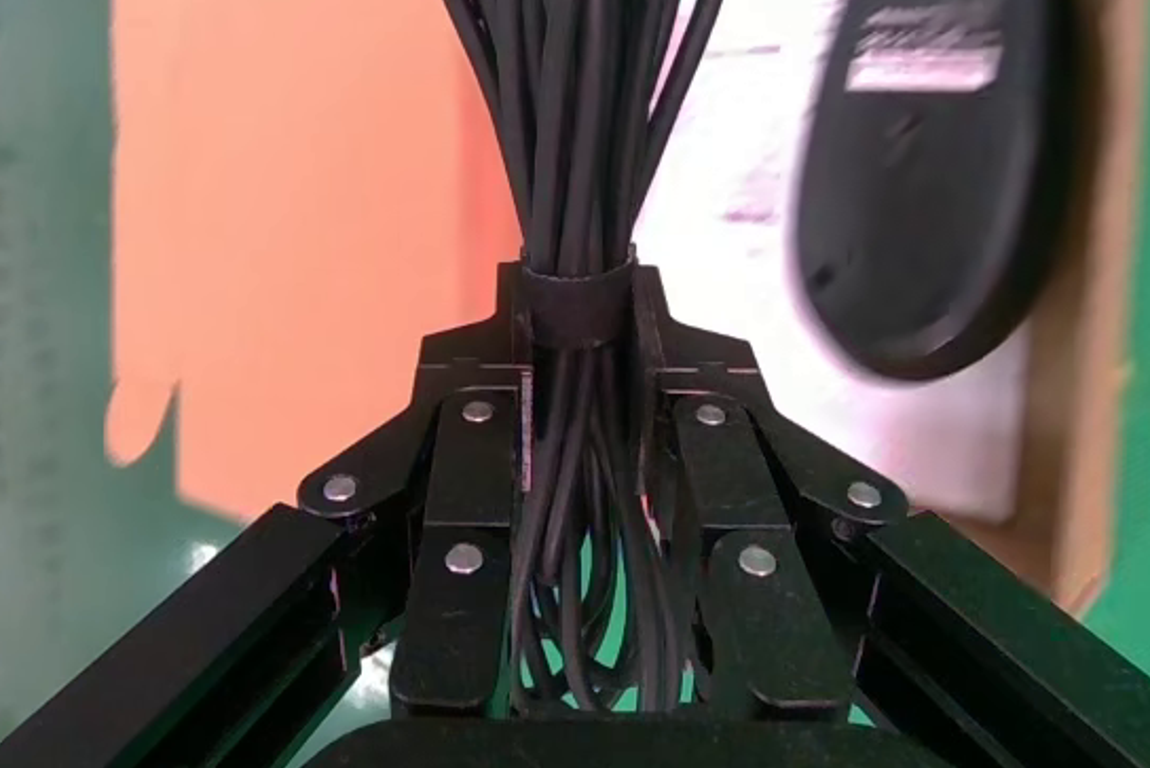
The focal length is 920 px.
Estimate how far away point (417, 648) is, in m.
0.083
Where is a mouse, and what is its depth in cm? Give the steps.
Position in the image: (931, 153)
Edges: (810, 122), (1070, 170)
Span in pixels = sqrt((1070 - 810)^2 + (170 - 122)^2) = 264 px
Real span ≈ 6.1 cm
Distance from the camera = focal length * real span / span in pixels = 920 * 6.1 / 264 = 21.3 cm
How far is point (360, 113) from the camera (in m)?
0.333
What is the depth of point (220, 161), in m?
0.406
